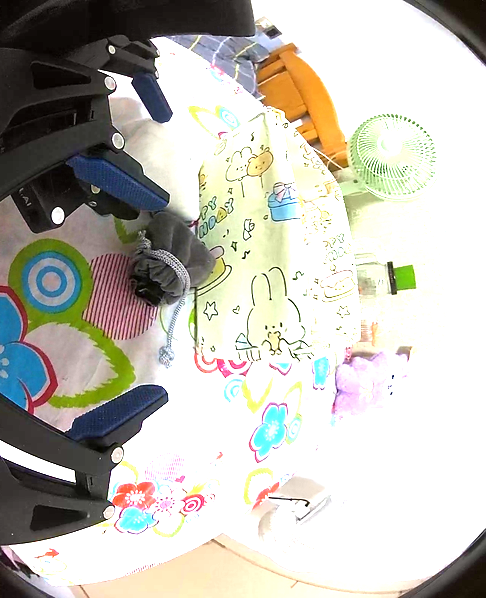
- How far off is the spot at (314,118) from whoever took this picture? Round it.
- Approximately 59 centimetres.
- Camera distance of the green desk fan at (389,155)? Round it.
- Approximately 29 centimetres.
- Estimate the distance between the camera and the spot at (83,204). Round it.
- Approximately 12 centimetres.
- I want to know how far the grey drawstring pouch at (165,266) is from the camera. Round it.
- Approximately 13 centimetres.
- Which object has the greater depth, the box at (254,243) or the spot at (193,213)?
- The spot at (193,213).
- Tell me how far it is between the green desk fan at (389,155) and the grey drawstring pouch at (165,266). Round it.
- Approximately 45 centimetres.
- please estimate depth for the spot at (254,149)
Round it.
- Approximately 15 centimetres.
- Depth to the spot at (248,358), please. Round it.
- Approximately 14 centimetres.
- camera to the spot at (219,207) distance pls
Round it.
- Approximately 17 centimetres.
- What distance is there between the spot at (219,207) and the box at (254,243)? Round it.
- Approximately 5 centimetres.
